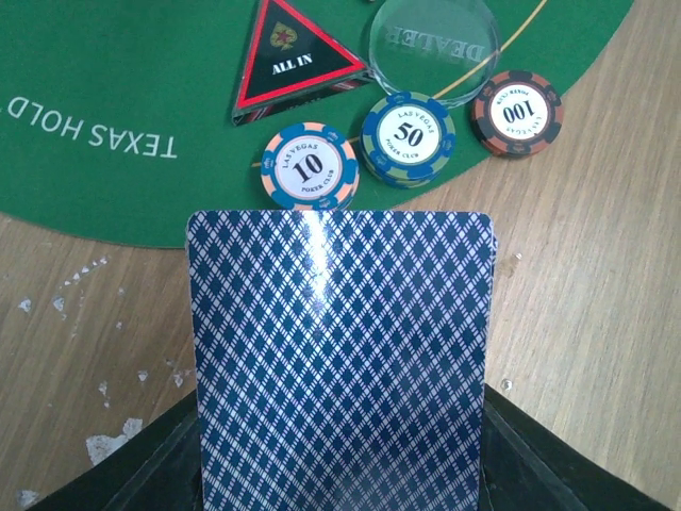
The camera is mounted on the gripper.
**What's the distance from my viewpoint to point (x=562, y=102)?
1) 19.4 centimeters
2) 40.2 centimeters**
1)

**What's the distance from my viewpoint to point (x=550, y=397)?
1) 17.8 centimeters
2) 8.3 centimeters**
1)

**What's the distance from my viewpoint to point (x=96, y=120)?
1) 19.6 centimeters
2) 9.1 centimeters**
1)

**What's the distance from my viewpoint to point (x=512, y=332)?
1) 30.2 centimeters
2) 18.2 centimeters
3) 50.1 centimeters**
2)

